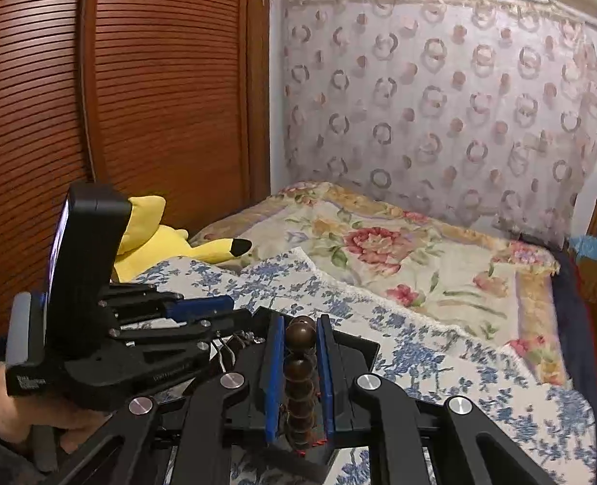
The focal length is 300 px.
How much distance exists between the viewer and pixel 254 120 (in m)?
1.302

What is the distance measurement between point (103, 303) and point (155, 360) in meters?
0.065

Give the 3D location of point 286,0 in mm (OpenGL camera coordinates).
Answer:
(-92, 1830, -1692)

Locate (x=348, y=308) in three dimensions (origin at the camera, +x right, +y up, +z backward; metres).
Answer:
(0.118, -0.154, -0.675)

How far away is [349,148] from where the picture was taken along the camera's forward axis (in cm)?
202.9

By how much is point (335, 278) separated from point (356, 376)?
32.14 inches

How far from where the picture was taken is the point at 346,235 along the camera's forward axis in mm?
1149

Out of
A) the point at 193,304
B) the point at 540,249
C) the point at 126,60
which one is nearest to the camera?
the point at 193,304

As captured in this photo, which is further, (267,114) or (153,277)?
(267,114)

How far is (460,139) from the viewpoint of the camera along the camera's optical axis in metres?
1.608

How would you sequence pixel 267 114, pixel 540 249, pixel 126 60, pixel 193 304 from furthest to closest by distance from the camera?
1. pixel 267 114
2. pixel 540 249
3. pixel 126 60
4. pixel 193 304

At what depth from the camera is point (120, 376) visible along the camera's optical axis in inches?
4.44

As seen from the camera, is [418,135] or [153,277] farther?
[418,135]

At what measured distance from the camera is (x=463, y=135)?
1.589 m

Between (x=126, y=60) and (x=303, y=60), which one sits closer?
(x=126, y=60)

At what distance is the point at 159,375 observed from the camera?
5.05 inches

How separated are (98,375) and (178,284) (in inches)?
12.85

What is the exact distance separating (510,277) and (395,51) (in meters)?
1.536

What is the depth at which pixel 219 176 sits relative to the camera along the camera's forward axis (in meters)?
1.202

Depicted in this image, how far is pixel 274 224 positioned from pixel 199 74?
0.655 m

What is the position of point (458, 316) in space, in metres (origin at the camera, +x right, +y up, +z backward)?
(0.454, -0.206, -0.736)

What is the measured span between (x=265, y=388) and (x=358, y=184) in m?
2.139

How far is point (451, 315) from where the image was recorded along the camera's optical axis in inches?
29.18
